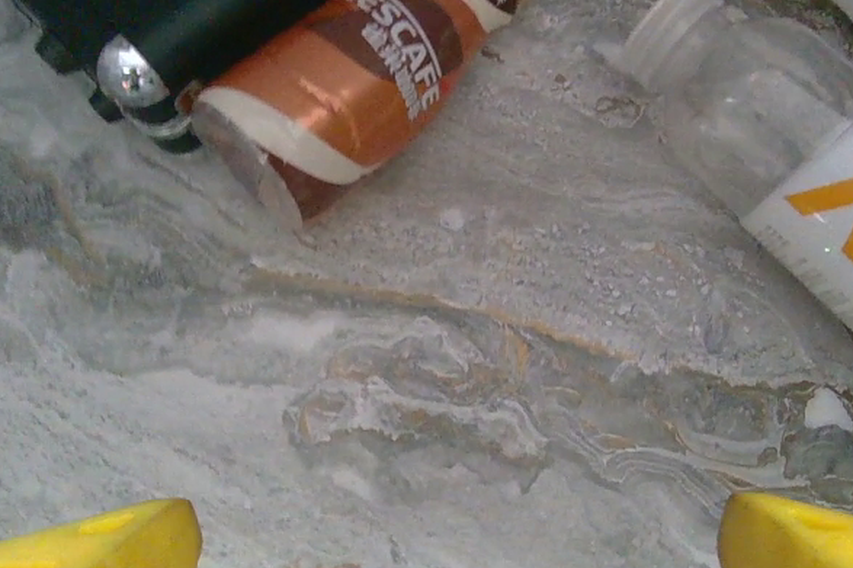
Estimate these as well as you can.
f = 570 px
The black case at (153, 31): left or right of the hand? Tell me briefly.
Left, that's it.

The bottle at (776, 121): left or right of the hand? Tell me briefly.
Right, that's it.

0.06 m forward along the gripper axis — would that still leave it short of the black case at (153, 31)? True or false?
True.

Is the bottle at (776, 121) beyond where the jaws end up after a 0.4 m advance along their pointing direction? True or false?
False.

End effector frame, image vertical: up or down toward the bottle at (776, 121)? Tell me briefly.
Up, in the image.

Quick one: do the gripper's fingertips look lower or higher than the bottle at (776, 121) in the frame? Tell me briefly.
The gripper's fingertips are lower in the frame.

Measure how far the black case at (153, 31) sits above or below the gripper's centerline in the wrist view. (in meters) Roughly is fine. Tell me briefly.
0.08 m up in the wrist view.

